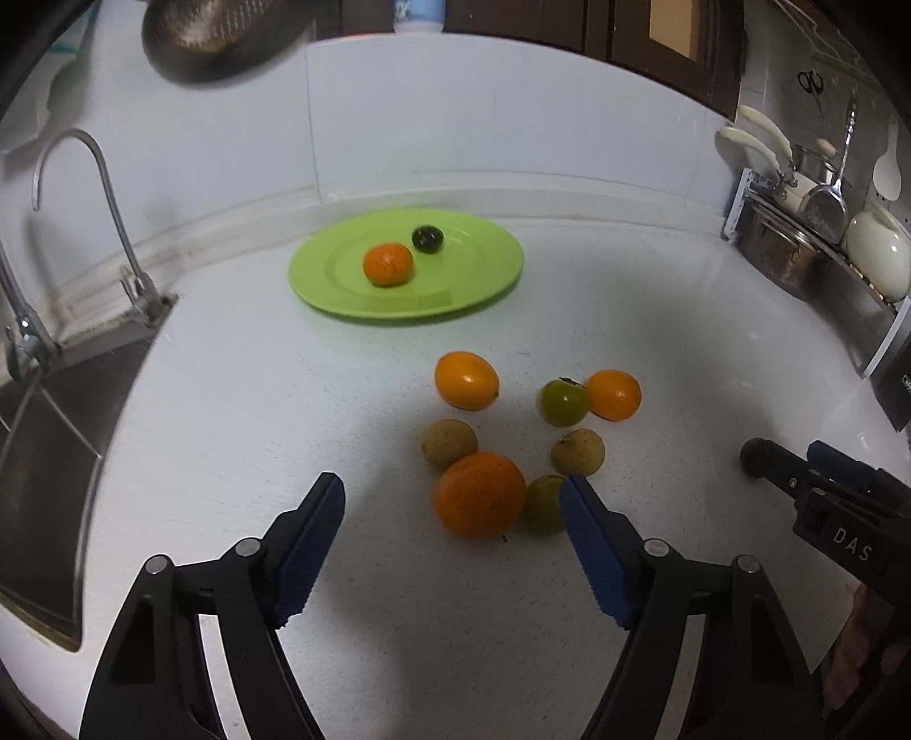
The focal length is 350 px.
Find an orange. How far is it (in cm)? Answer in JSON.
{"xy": [479, 497], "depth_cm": 13.4}
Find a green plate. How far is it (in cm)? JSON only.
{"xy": [479, 260], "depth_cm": 31.2}
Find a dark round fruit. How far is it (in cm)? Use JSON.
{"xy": [428, 237], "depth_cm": 31.1}
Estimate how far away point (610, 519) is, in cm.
8.1
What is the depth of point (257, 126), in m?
0.262
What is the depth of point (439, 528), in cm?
15.6
